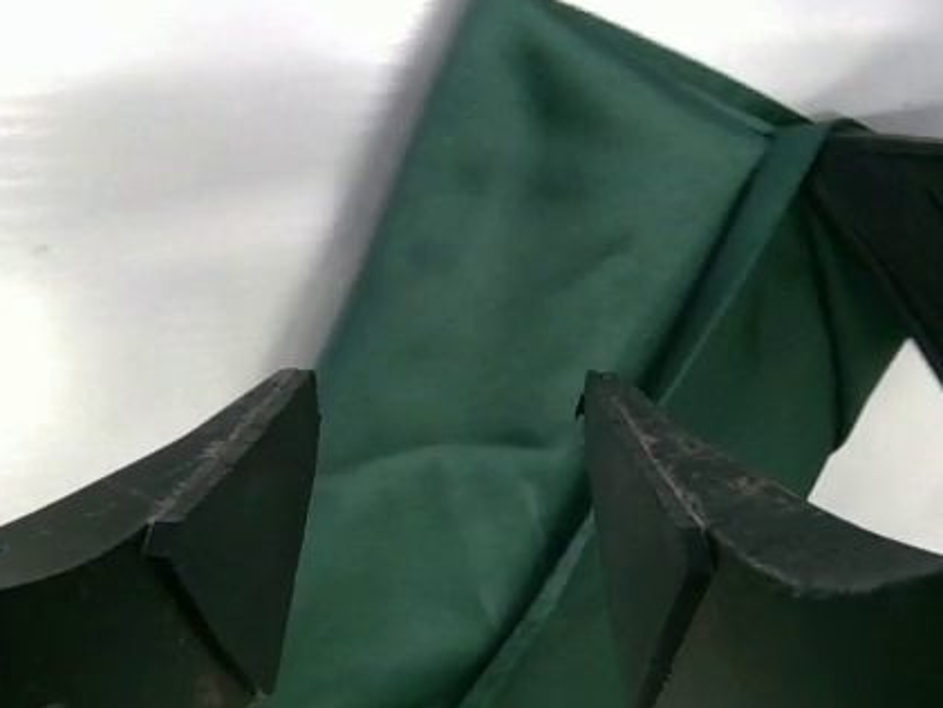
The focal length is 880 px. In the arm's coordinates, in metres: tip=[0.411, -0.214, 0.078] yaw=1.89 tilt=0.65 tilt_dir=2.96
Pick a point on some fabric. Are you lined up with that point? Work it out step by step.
Fabric: at (599, 211)
Going straight down, the gripper lands at: (364, 277)
Offset right in the picture: about 0.060 m
Offset up in the picture: about 0.011 m
Picture right, in the arm's axes = (cos(yaw), sin(yaw)) = (cos(1.89), sin(1.89)) = (-0.314, 0.949)
Picture up, in the arm's axes = (-sin(yaw), cos(yaw)) = (-0.949, -0.314)
Move = offset right * picture right + offset up * picture up = 0.060 * (-0.314, 0.949) + 0.011 * (-0.949, -0.314) = (-0.029, 0.053) m
Goal = tip + move = (0.411, -0.214) + (-0.029, 0.053) = (0.382, -0.161) m
Length of the move = sqrt((-0.029)^2 + 0.053^2) = 0.060 m
Lined up (within 0.02 m)? 0.060 >= 0.02, so no
